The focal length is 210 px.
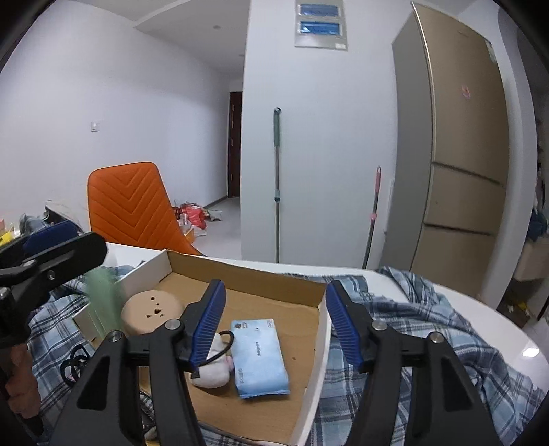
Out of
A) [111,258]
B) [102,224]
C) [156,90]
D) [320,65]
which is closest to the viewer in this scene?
[111,258]

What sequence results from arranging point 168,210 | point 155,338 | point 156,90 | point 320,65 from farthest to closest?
point 156,90, point 320,65, point 168,210, point 155,338

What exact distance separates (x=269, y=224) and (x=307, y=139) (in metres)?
0.582

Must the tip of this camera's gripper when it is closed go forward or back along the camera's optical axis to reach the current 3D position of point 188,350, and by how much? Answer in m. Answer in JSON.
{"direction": "back", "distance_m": 0.063}

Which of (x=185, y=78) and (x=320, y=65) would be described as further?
(x=185, y=78)

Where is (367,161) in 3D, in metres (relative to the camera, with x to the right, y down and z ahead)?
(0.554, -0.400, 1.111)

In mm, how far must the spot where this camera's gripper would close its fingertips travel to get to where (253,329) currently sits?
77

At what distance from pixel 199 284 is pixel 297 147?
42.82 inches

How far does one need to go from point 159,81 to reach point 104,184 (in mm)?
1976

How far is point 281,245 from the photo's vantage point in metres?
1.397

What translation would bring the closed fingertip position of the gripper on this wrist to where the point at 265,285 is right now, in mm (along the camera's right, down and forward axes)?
(-11, 33, 128)

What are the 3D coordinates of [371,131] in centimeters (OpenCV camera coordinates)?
(57.5, -57.3, 104.6)

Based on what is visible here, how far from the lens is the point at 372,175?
3.708 feet

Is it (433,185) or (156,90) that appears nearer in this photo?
(433,185)

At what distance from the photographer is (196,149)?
9.355 ft

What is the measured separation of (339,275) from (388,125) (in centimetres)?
112.2

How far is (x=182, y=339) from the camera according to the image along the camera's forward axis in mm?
70

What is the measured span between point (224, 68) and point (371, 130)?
3.148 metres

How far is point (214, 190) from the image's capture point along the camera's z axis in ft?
12.043

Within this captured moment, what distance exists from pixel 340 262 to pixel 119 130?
2.206 meters

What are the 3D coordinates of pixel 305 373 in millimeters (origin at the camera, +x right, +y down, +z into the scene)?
(30, 134, 162)

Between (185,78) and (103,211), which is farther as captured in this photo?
(185,78)

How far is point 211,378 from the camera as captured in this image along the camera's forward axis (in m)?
0.129

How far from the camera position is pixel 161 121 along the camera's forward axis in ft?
6.480

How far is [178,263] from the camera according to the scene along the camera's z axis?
0.955ft

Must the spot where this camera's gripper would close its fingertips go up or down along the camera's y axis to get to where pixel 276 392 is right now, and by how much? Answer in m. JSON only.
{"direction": "down", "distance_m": 0.091}

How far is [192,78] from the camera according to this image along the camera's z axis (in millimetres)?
2294
